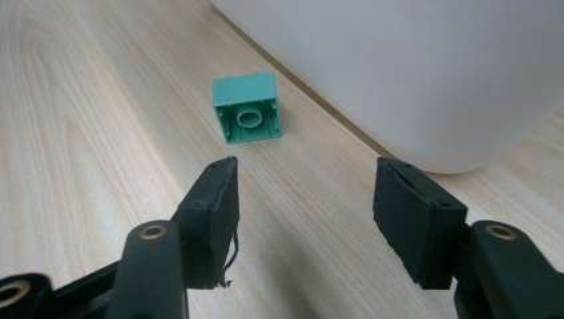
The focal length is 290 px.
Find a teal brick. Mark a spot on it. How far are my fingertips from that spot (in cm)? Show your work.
Where the fingertips would meet: at (304, 176), depth ≈ 11.2 cm
Teal brick: at (246, 106), depth ≈ 14.8 cm
Ahead = object depth − fingertip depth = 14.8 − 11.2 = 3.6 cm
Right of the fingertips ≈ -2.7 cm
Down from the fingertips ≈ -3.3 cm
Straight-line distance = √(ahead² + right² + down²) = √(3.6² + (-2.7)² + (-3.3)²) = 5.6 cm
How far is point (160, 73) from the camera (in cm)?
20.3
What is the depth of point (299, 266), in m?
0.125
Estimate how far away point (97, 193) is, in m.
0.152
